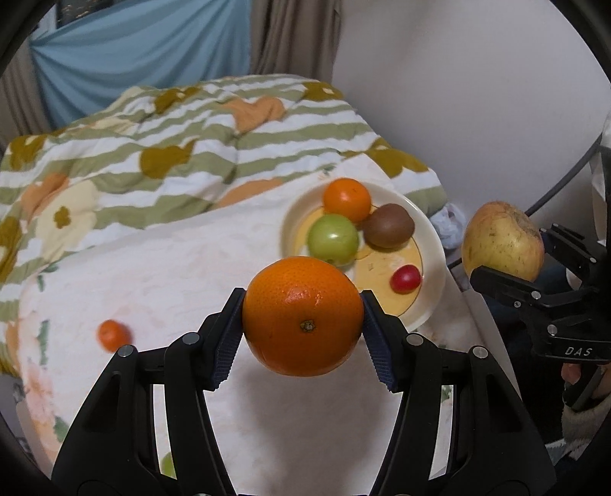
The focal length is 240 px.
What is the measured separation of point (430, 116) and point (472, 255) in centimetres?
77.7

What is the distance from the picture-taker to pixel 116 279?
21.2cm

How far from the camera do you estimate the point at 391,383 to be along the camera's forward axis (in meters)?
0.060

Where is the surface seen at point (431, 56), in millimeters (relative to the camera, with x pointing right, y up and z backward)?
(438, 610, -548)

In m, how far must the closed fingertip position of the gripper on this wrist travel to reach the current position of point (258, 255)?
0.138

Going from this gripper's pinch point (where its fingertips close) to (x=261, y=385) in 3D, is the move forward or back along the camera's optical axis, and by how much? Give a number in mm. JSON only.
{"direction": "forward", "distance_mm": 53}

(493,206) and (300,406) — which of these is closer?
(493,206)

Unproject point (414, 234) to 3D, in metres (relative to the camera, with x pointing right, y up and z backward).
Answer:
(0.145, -0.001, -0.286)

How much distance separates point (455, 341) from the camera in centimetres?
21.9

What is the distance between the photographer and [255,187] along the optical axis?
512mm

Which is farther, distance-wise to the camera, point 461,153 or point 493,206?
point 461,153

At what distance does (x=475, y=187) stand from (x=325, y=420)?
2.508 ft

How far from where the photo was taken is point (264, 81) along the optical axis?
3.065 ft

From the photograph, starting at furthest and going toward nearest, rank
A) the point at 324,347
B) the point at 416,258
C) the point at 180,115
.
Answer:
the point at 180,115 > the point at 416,258 > the point at 324,347

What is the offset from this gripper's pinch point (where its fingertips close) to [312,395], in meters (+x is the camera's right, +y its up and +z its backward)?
(0.008, -0.118, -0.053)

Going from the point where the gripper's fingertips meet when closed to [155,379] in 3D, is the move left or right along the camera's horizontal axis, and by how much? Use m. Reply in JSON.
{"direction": "left", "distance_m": 0.051}

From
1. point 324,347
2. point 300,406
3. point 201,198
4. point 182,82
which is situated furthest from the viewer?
point 182,82

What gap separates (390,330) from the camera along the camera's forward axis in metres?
0.080

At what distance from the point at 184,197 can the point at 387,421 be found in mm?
509

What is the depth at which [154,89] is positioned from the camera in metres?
0.805

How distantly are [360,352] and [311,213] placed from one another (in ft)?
0.563

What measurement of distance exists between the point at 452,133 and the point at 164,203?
2.813 feet

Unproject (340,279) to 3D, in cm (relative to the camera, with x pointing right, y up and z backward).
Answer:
(1.6, -2.0, -10.1)

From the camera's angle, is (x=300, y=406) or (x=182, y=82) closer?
(x=300, y=406)

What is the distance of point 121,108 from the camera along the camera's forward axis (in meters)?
0.683

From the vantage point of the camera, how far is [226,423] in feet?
0.511

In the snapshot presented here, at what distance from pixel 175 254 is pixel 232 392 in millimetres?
164
